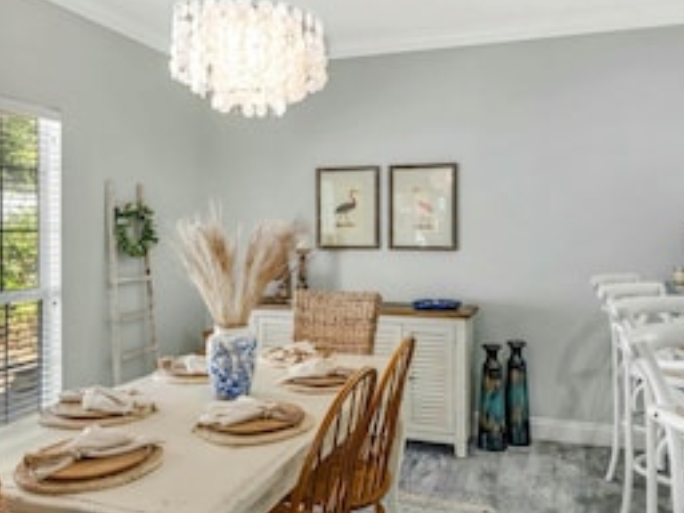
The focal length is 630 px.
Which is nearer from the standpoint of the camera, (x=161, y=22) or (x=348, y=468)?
(x=348, y=468)

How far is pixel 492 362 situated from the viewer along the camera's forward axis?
388 centimetres

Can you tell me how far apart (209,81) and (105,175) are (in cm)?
184

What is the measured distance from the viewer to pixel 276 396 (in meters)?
2.16

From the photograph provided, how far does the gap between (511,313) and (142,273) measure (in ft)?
7.80

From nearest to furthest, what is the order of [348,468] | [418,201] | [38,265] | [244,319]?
[348,468] → [244,319] → [38,265] → [418,201]

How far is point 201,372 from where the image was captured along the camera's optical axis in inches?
97.4

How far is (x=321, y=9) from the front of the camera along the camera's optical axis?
372 cm

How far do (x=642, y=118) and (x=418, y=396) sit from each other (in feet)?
7.07

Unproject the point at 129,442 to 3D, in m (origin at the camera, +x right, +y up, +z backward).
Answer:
(-0.52, -0.46, -1.61)

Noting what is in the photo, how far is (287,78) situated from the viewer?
217 cm

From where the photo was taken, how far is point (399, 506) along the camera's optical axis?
119 inches

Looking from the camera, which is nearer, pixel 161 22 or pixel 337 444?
pixel 337 444

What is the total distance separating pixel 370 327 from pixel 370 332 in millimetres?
26

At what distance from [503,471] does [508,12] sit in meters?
2.68

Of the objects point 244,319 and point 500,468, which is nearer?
point 244,319

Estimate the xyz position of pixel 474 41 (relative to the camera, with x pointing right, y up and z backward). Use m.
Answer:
(0.87, 1.41, -4.05)

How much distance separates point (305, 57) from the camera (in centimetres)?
224

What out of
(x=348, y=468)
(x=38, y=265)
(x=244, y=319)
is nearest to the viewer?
(x=348, y=468)

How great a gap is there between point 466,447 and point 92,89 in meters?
3.02

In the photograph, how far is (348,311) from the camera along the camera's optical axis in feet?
10.1

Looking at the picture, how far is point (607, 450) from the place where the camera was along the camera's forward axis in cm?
376

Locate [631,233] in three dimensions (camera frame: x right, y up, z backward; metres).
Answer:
(1.77, 0.15, -3.79)
